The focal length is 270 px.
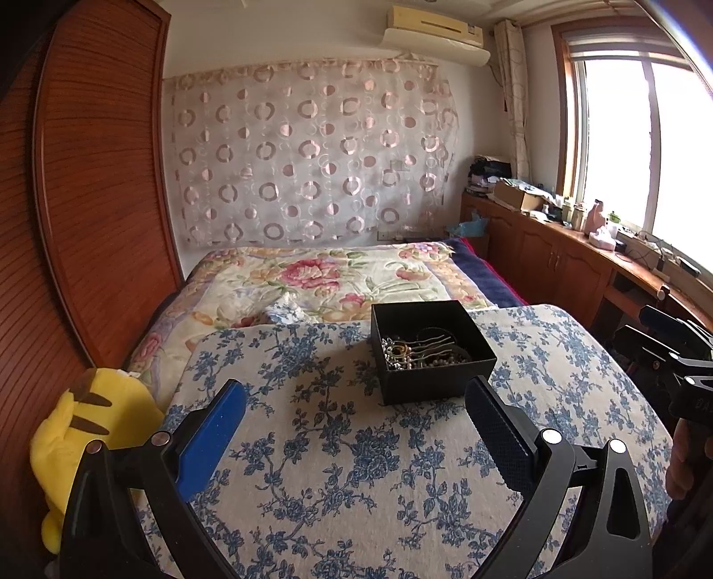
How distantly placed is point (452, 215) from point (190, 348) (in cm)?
219.6

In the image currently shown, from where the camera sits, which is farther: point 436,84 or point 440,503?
point 436,84

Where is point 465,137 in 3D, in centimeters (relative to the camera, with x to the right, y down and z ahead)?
(91.9, -139.3, 186.8)

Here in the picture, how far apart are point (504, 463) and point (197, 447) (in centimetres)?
10.0

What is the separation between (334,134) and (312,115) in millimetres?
226

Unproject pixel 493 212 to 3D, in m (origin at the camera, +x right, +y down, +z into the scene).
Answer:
(1.014, -0.673, 1.773)

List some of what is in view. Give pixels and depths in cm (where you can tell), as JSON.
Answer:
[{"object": "yellow plush toy", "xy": [94, 423]}, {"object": "black box", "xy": [435, 383], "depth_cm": 27.7}, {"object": "jewelry", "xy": [419, 352], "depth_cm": 33.5}]

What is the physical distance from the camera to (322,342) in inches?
15.21

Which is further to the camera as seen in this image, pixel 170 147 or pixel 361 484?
pixel 170 147

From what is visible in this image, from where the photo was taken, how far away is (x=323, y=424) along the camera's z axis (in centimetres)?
27.1

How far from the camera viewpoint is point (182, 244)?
1.919 metres

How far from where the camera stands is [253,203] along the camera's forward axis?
1900mm

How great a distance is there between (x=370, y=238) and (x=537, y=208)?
1.339 m

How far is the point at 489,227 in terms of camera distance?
1.850 m

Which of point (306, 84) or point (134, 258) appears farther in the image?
point (306, 84)

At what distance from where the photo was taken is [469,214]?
2.085 meters

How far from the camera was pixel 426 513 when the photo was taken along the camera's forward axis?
181mm

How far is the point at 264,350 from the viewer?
0.370 m
